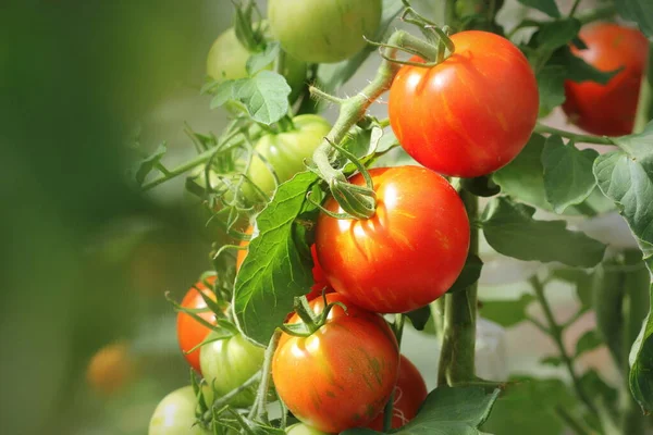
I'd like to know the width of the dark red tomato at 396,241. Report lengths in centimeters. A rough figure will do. Something like 7 centimeters.
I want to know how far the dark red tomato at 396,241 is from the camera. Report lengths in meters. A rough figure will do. Looks like 0.49 meters.
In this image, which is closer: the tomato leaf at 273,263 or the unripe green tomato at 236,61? The tomato leaf is closest.
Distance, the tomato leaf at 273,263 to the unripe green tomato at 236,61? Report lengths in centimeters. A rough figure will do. Roughly 17 centimeters.
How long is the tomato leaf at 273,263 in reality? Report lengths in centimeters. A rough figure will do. It's about 8 centimeters long.
